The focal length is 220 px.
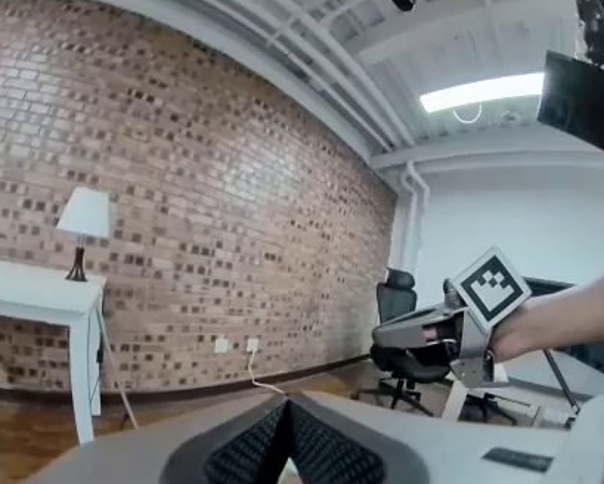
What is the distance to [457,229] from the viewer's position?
238.6cm

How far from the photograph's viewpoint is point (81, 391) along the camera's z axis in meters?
0.375

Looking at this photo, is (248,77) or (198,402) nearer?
(198,402)

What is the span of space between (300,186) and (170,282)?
1.197 m

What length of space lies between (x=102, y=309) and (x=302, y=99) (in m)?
2.055

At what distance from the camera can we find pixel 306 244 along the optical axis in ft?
6.041

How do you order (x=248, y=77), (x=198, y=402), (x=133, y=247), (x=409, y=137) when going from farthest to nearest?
(x=409, y=137), (x=248, y=77), (x=198, y=402), (x=133, y=247)

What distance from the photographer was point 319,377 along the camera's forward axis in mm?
1874

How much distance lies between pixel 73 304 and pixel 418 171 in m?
2.912

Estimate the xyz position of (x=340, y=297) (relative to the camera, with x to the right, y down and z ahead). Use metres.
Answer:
(0.393, 0.548, 2.184)

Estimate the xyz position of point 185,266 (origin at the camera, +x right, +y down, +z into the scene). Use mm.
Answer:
(-662, 124, 1156)

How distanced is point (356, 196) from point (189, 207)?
66.86 inches

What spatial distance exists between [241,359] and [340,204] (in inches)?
63.94

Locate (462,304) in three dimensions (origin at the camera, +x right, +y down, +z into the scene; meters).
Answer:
(0.178, 0.062, 0.213)

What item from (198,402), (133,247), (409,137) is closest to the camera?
(133,247)

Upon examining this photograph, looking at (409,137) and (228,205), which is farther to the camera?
(409,137)

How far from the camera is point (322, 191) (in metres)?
1.978

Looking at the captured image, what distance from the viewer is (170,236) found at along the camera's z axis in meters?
1.103

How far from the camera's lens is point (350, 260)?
229.8 cm

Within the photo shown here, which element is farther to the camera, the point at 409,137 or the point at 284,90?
the point at 409,137

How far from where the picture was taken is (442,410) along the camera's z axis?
143.1cm

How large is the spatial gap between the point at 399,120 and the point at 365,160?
587 millimetres

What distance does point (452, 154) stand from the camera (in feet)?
6.527
